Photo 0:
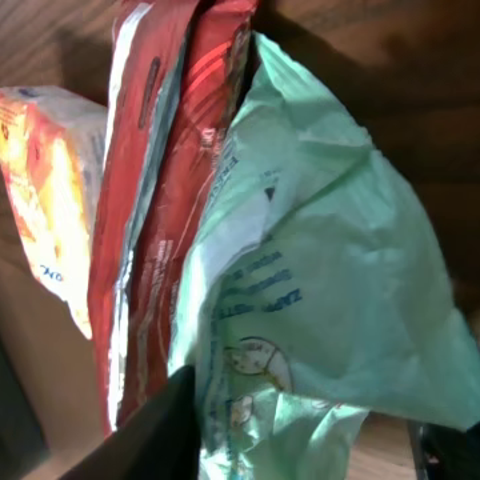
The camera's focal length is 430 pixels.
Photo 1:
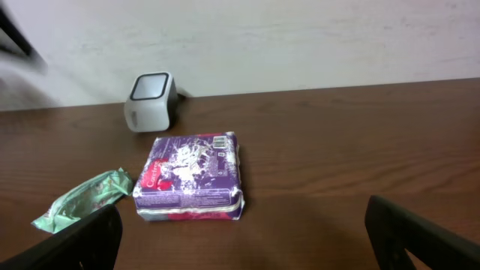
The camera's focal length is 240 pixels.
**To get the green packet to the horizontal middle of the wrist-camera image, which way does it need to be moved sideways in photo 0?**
left

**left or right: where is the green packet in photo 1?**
left

